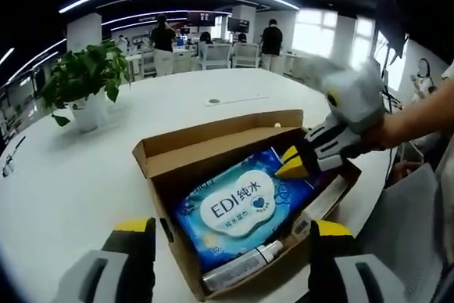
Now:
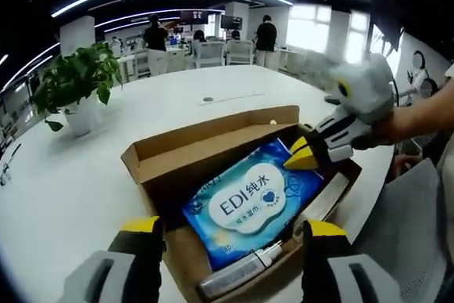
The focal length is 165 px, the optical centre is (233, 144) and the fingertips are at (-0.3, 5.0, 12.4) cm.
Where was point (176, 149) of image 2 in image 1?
[184, 147]
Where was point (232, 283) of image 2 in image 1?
[236, 276]
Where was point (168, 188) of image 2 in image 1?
[176, 183]
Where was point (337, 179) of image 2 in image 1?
[338, 181]
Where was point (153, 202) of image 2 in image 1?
[160, 197]
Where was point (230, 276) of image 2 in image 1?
[234, 270]
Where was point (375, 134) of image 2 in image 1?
[364, 142]
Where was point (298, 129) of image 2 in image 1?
[301, 132]
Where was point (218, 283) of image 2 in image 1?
[221, 277]
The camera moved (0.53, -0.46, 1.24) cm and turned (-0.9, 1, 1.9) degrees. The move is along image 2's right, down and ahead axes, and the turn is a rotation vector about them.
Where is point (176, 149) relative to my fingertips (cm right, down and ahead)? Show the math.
In image 1: (184, 147)
Lens distortion: small
With the camera's turn undone = (184, 147) rotated by (0.9, -1, -1.9) degrees = (181, 146)
Disparity in x = 181 - 176 = 5 px, too small to triangulate
Estimated depth ≈ 33.1 cm
Right of the camera ≈ -11.9 cm
Down from the camera ≈ 0.9 cm
From the fingertips = (right, down, depth) - fingertips = (-11.9, 0.9, 33.1) - (-0.3, 5.0, 12.4) = (-11.6, -4.1, 20.7) cm
Between the fingers? no
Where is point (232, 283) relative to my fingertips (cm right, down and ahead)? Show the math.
In image 1: (236, 276)
Lens distortion: too large to triangulate
Estimated depth ≈ 13.6 cm
Right of the camera ≈ -0.1 cm
Down from the camera ≈ 15.4 cm
From the fingertips = (right, down, depth) - fingertips = (-0.1, 15.4, 13.6) - (-0.3, 5.0, 12.4) = (0.2, 10.4, 1.2) cm
Between the fingers? no
